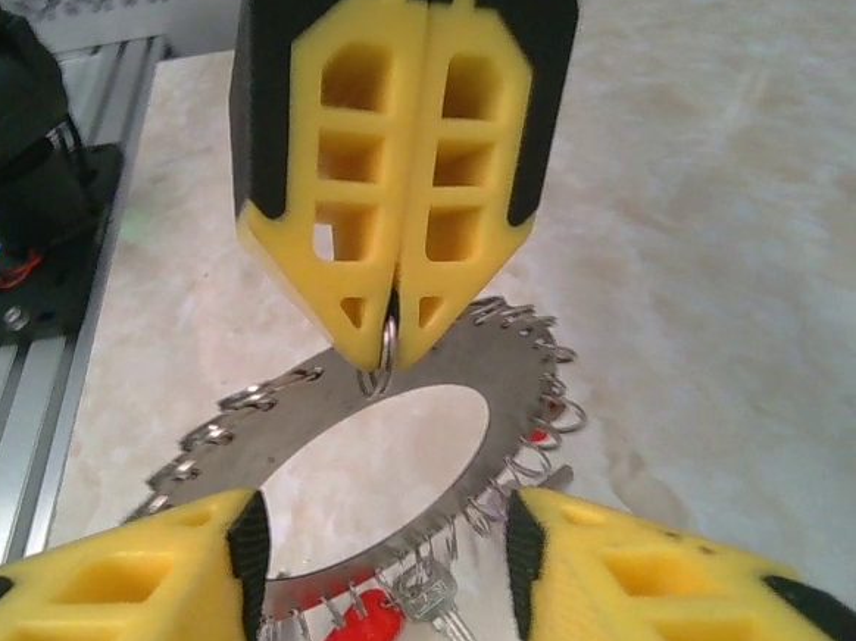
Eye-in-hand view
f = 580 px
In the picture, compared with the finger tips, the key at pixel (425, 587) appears lower.
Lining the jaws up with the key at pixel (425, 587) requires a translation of 1.7 centimeters to the right and 14.2 centimeters down.
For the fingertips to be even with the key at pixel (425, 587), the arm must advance 9.6 centimeters.
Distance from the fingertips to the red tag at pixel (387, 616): 16.3 centimeters.
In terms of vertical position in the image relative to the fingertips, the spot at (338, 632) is further down.
